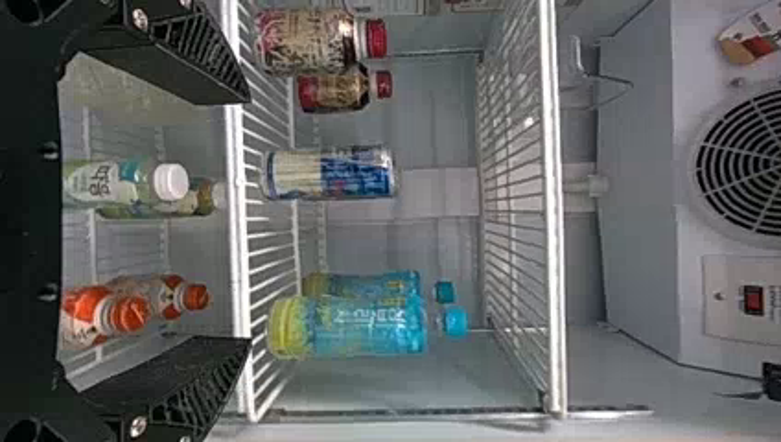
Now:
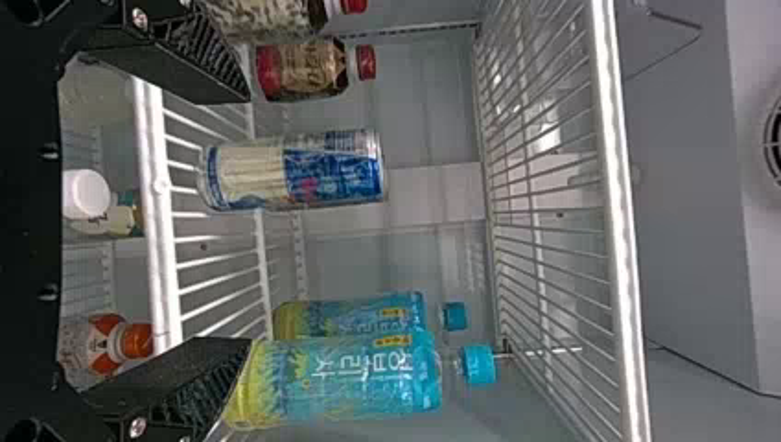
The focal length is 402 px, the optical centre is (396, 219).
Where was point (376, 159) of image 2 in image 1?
[387, 167]
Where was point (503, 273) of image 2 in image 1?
[489, 261]
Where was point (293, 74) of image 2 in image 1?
[326, 93]
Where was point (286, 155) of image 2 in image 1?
[322, 162]
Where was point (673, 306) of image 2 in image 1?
[628, 296]
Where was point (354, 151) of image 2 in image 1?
[371, 162]
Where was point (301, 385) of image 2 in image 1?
[325, 328]
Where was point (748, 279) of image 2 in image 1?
[677, 273]
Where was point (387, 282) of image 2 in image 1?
[393, 263]
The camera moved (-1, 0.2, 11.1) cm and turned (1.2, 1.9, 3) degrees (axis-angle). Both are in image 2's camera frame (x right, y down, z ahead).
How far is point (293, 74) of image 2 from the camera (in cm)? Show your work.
Same point in image 1: (326, 93)
Lens distortion: small
Without the rotation = (326, 93) rotated by (-1.2, -1.9, -3) degrees = (306, 106)
Parallax in y = 106 − 74 = 32 px
Pixels from centre = 106 − 219 = -113 px
Depth = (focal length × move down − pixels from centre × move ahead) ÷ parallax = (402 × 0.2 − (-113) × 11.1) ÷ 32 = (80.4 − (-1254.3)) ÷ 32 = 1334.7 ÷ 32 = 41.7 cm
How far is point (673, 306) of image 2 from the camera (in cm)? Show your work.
Same point in image 1: (628, 296)
Lens distortion: small
Without the rotation = (628, 296) rotated by (-1.2, -1.9, -3) degrees = (615, 292)
Parallax in x = 615 − 673 = -58 px
Pixels from centre = 615 − 396 = 219 px
Depth = (focal length × move right − pixels from centre × move ahead) ÷ parallax = (402 × (-1) − 219 × 11.1) ÷ (-58) = (-402 − 2430.9) ÷ (-58) = -2832.9 ÷ (-58) = 48.8 cm
